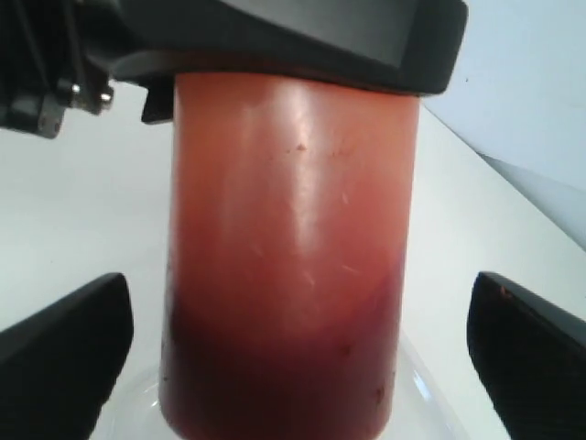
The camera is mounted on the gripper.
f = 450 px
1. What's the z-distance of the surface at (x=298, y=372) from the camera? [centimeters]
Seen from the camera, the surface at (x=298, y=372) lies at a depth of 8.7 cm.
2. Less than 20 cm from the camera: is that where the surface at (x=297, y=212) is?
yes
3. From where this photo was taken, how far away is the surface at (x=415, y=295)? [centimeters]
The surface at (x=415, y=295) is at a depth of 35.0 cm.
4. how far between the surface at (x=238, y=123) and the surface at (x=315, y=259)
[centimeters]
The direct distance between the surface at (x=238, y=123) and the surface at (x=315, y=259) works out to 2.9 cm.
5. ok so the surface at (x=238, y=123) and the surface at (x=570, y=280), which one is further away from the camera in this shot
Out of the surface at (x=238, y=123) and the surface at (x=570, y=280), the one further from the camera is the surface at (x=570, y=280).
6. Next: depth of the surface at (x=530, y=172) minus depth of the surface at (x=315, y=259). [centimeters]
The surface at (x=530, y=172) sits deeper in the scene than the surface at (x=315, y=259), by 32.4 cm.
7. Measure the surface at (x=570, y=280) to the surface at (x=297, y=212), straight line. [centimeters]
The straight-line distance between the surface at (x=570, y=280) and the surface at (x=297, y=212) is 35.4 cm.
